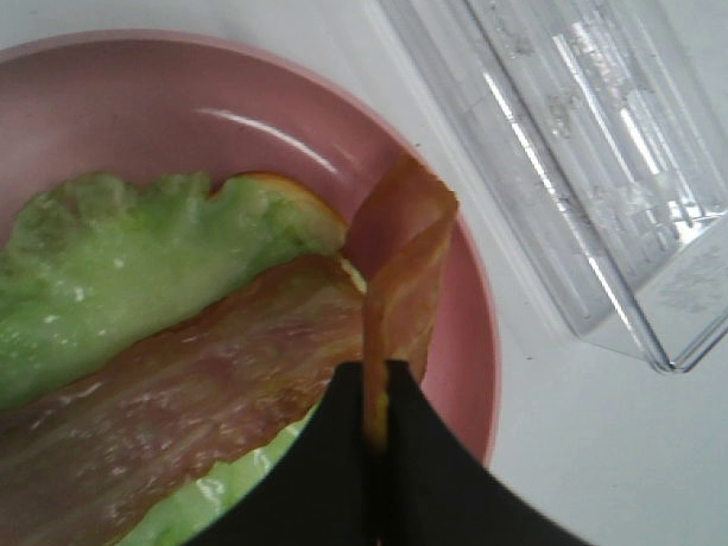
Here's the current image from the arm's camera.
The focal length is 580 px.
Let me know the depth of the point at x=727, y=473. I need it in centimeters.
29.9

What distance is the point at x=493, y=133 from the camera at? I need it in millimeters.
249

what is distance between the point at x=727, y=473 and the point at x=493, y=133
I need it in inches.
8.3

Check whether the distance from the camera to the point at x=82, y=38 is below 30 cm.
Yes

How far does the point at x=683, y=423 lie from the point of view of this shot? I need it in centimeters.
28.9

